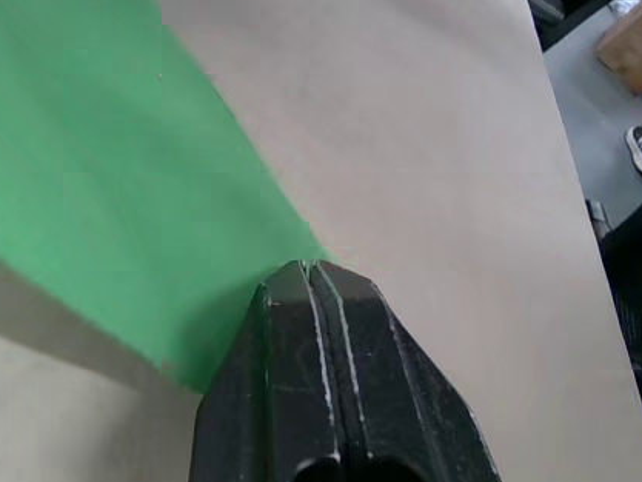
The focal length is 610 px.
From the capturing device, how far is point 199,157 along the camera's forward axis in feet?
0.345

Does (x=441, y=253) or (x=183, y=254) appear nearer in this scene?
(x=183, y=254)

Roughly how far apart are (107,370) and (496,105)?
0.514 ft

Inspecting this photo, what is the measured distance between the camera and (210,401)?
2.58 inches

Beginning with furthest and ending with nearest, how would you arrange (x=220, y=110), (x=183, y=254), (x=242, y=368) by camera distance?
(x=220, y=110) > (x=183, y=254) > (x=242, y=368)

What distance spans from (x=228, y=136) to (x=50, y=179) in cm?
3.8

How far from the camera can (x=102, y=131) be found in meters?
0.095

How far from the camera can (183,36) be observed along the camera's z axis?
0.404ft

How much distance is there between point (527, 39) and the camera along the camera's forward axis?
24.2 centimetres

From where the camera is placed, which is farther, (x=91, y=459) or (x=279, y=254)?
(x=279, y=254)

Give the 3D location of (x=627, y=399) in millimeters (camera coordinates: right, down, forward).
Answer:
(74, 39, 154)

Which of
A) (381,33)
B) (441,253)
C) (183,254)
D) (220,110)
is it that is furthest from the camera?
(381,33)

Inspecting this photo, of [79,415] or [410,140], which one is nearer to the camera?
[79,415]

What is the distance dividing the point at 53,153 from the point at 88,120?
0.41 inches

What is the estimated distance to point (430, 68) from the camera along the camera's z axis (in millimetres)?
183

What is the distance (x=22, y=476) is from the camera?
0.070m

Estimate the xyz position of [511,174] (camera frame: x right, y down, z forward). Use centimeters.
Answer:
(5.4, -1.9, 18.0)

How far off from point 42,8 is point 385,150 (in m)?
0.081

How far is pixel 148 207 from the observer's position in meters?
0.092

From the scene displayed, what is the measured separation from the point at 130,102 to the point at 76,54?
0.48 inches

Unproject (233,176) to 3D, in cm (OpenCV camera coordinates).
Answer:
(-1.6, -1.2, 10.8)

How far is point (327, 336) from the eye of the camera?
0.072 metres

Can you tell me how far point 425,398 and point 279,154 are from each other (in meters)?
0.070
